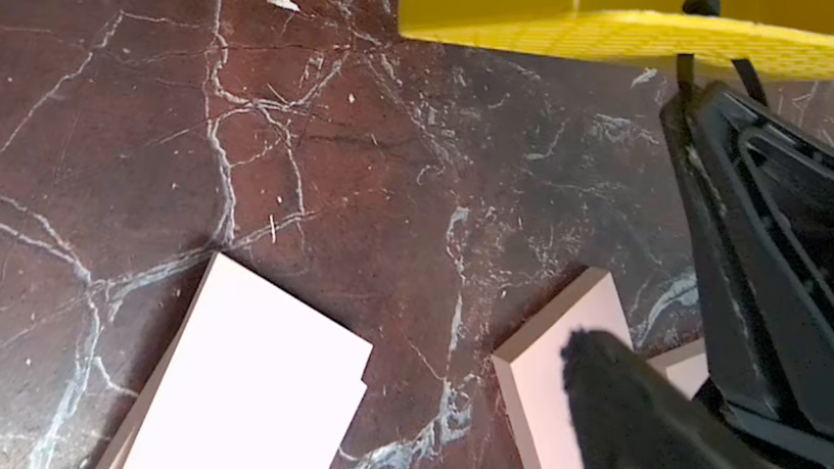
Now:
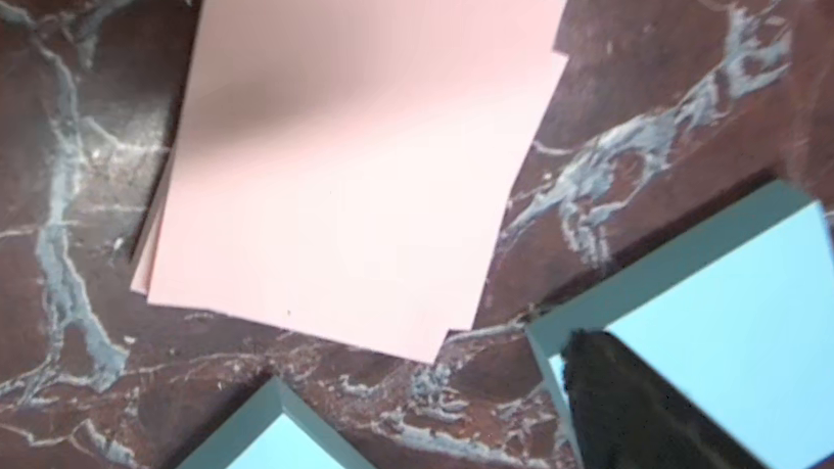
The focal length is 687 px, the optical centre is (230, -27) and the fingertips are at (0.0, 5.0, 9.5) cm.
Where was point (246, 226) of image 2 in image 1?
[177, 462]
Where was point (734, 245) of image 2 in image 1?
out of view
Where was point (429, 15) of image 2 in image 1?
[306, 338]
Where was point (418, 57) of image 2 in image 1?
[293, 365]
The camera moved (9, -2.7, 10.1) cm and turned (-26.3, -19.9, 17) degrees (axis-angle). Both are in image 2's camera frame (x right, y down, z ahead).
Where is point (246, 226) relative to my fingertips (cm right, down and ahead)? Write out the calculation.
Same point in image 1: (177, 462)
Lens distortion: small
Without the rotation = (177, 462) rotated by (26.3, 19.9, -17) degrees = (495, 62)
Shift in x = 495 - 246 = 249 px
Pixels from centre = 495 - 230 = 265 px
Depth = (focal length · move right - pixels from centre · move ahead) / shift = (687 · 9 - 265 · 10.1) / 249 = (6183 - 2676.5) / 249 = 3506.5 / 249 = 14.1 cm
Right of the camera ≈ 0.3 cm
Down from the camera ≈ 4.9 cm
From the fingertips = (right, down, depth) - fingertips = (0.3, 4.9, 14.1) - (0.0, 5.0, 9.5) = (0.3, -0.1, 4.6) cm
Between the fingers? no
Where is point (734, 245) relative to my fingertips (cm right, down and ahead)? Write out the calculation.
Same point in image 1: out of view, so can't triangulate
Depth by eye ≈ 17.0 cm
Right of the camera ≈ 12.5 cm
Down from the camera ≈ 6.3 cm
From the fingertips = (right, down, depth) - fingertips = (12.5, 6.3, 17.0) - (0.0, 5.0, 9.5) = (12.5, 1.3, 7.5) cm
Between the fingers? no
